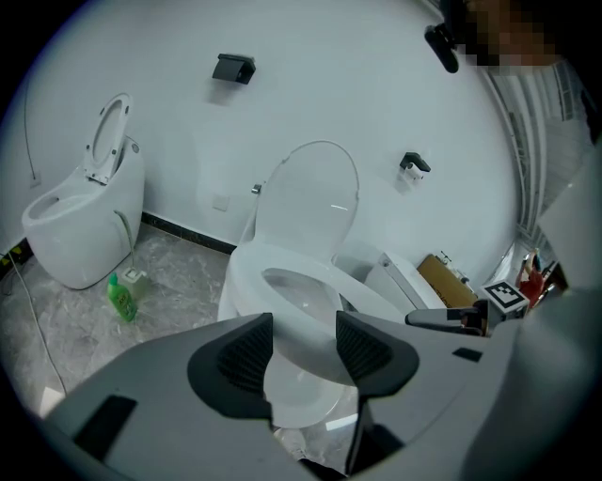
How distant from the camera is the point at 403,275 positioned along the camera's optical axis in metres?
0.678

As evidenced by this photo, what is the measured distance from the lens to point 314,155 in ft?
1.434

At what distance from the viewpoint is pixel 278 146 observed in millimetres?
642

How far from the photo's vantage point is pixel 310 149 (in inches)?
16.90

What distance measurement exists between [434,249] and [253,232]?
5.232ft

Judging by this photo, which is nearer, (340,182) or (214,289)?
(340,182)

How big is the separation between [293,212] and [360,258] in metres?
0.793

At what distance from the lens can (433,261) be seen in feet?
3.471

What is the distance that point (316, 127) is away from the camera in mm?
607

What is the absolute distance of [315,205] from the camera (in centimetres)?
49.1

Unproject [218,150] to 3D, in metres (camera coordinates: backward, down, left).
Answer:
(-0.616, -0.480, 0.444)

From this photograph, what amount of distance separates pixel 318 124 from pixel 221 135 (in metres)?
0.503

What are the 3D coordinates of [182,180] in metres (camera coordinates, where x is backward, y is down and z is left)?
(-0.661, -0.357, 0.709)

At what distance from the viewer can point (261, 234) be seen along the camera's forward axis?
1.572ft

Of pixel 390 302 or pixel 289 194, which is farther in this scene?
pixel 390 302

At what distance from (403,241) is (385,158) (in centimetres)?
68.3

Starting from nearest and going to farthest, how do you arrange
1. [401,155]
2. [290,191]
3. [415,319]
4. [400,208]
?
[415,319], [290,191], [401,155], [400,208]
